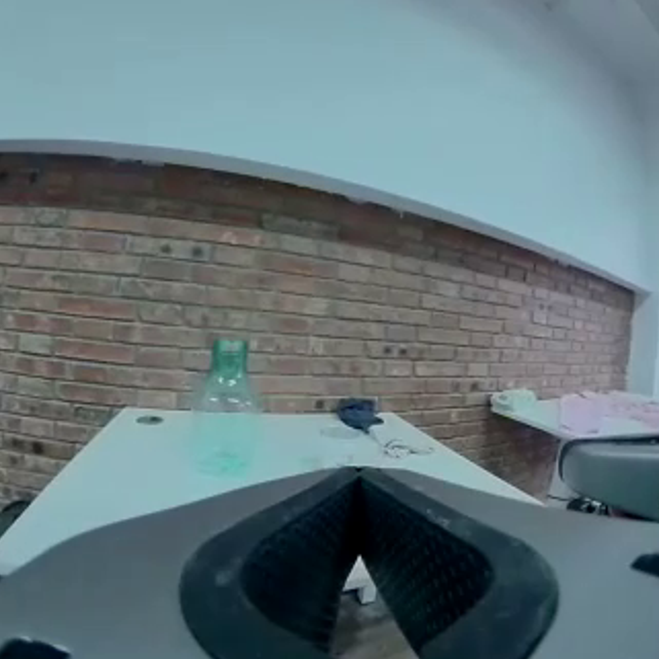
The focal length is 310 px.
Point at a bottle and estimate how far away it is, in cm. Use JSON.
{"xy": [224, 403], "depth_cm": 48.2}
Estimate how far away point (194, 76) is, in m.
0.604
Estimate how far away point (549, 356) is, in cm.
125.8
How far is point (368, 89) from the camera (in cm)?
77.2
